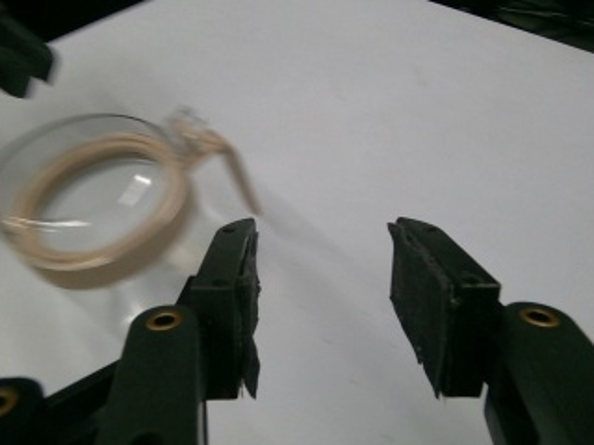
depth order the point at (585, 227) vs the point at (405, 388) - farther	the point at (585, 227)
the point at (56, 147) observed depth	34.6 cm
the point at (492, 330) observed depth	7.0 cm
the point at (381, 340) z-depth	21.9 cm
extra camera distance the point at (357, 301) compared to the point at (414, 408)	3.7 cm
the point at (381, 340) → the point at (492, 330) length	15.5 cm
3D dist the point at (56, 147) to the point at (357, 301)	29.1 cm
